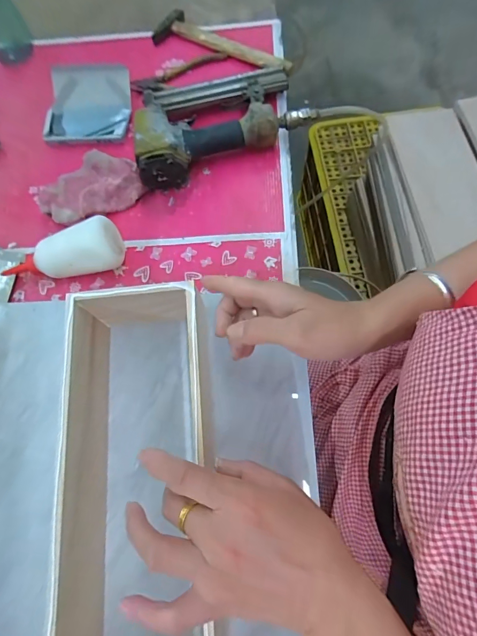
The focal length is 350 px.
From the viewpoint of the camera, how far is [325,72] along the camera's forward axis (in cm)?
143.3

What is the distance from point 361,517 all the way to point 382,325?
0.205m

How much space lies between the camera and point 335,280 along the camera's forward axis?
2.608 ft

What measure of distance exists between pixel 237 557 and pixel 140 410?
0.209 metres

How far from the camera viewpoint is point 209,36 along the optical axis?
1.886 ft

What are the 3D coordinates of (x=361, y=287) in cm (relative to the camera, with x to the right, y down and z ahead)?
(29.3, -7.2, 84.4)

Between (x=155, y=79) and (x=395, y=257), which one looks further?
(x=395, y=257)

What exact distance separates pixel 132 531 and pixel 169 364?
193 mm

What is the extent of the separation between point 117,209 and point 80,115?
194mm

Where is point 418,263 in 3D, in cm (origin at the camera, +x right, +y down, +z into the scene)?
(30.1, -9.2, 59.1)

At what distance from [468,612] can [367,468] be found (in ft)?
0.597

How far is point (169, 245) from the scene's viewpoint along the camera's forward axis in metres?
0.472

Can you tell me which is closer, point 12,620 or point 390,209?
point 12,620

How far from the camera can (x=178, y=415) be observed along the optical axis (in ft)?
1.269

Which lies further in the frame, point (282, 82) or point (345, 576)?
point (282, 82)

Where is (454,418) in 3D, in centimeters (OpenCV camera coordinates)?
(12.0, 5.6, 19.5)

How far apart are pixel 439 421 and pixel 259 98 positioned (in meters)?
0.487

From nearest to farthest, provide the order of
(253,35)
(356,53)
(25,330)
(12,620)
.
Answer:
1. (12,620)
2. (25,330)
3. (253,35)
4. (356,53)

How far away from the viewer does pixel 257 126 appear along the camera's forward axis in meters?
0.468

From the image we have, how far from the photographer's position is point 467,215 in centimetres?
59.5

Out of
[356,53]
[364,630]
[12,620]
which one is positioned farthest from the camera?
[356,53]

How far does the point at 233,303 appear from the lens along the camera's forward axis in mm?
338

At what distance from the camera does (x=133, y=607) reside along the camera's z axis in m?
0.220
